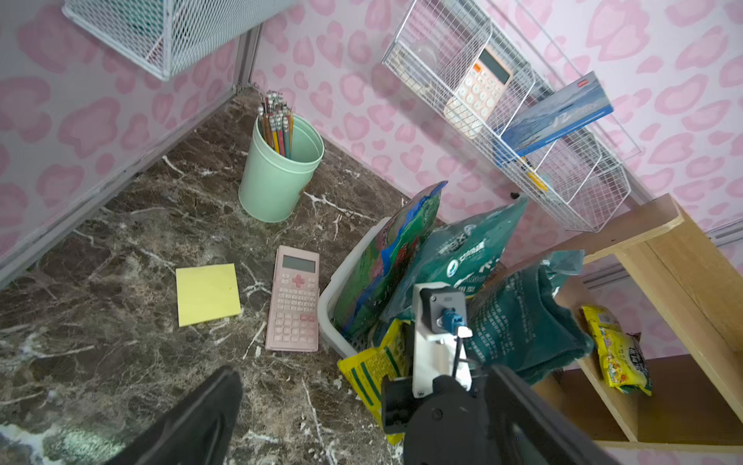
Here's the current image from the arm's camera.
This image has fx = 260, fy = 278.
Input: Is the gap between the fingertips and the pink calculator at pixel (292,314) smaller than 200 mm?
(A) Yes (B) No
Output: (B) No
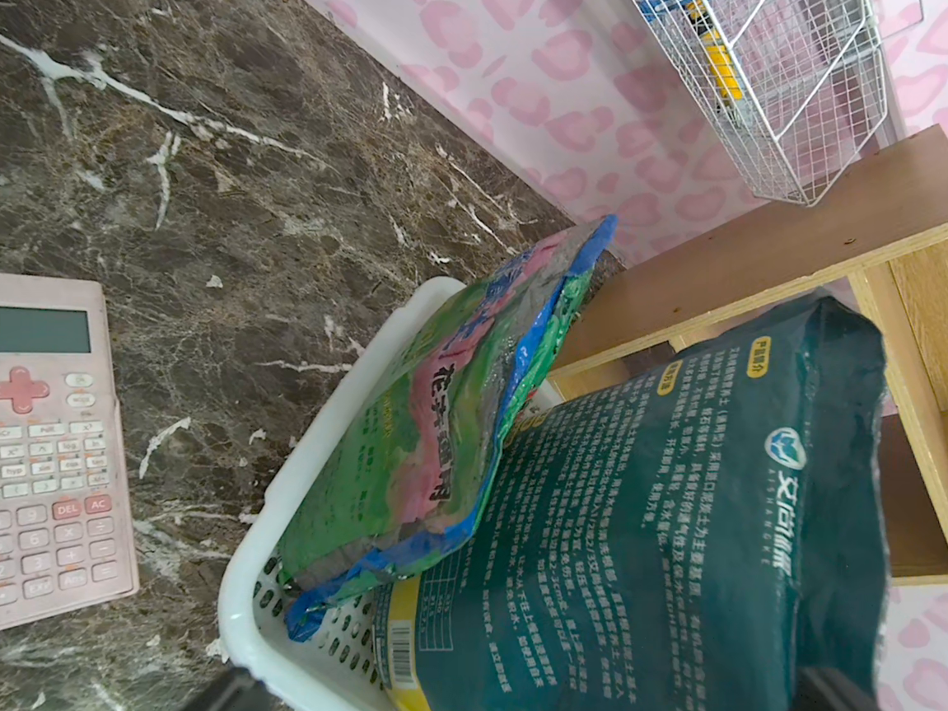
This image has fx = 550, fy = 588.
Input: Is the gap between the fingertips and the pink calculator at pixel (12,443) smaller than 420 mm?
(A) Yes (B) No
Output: (A) Yes
